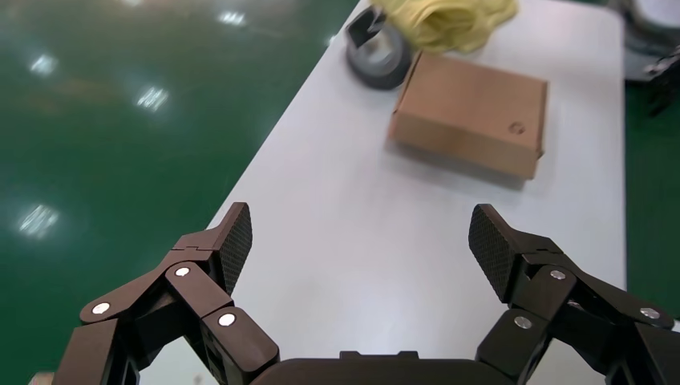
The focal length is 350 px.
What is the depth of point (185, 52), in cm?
62.1
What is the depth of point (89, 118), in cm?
53.8
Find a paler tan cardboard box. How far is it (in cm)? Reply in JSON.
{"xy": [468, 115], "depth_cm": 50.0}
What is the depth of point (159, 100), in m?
0.565
